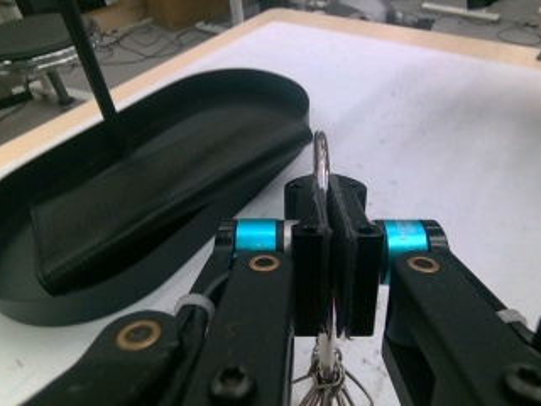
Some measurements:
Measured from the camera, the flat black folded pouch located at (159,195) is 23.3 cm away.
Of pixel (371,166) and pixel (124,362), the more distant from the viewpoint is pixel (371,166).
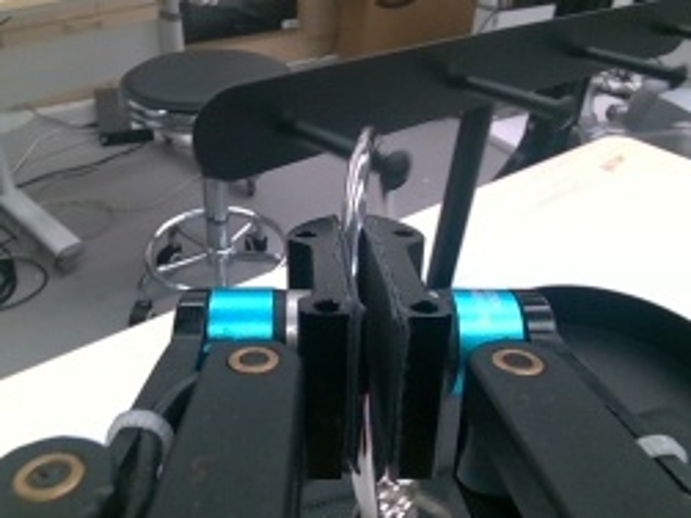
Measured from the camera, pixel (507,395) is 6.9 cm away.
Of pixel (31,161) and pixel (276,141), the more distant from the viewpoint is pixel (31,161).
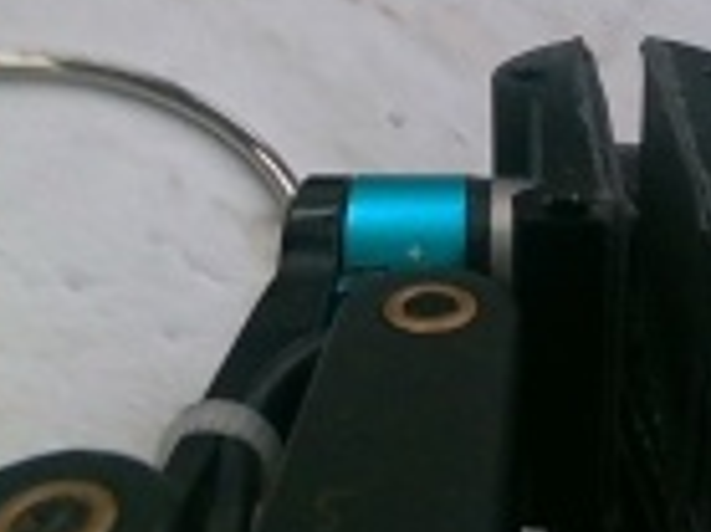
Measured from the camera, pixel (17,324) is 15.5 cm away.
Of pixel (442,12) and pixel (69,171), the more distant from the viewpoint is pixel (442,12).
